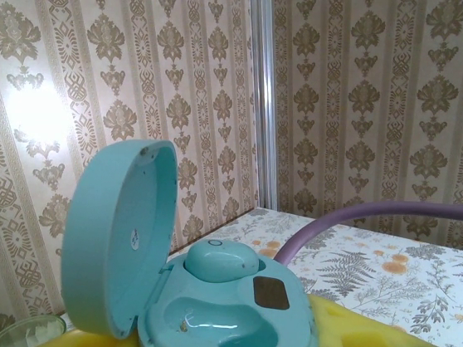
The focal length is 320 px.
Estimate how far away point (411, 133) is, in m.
0.677
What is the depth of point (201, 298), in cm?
7.6
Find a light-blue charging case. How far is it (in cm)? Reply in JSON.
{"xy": [212, 344], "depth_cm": 6.1}
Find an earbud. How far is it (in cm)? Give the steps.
Position in the image: (216, 261)
Edges: (185, 261), (258, 261)
Span in the image = 258 − 185 = 73 px
Physical span ≈ 2.0 cm
Distance = focal length × physical span / span in the image = 320 × 2.0 / 73 = 8.8 cm
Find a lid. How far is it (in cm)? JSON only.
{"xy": [122, 241], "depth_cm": 7.5}
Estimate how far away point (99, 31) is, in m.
0.532
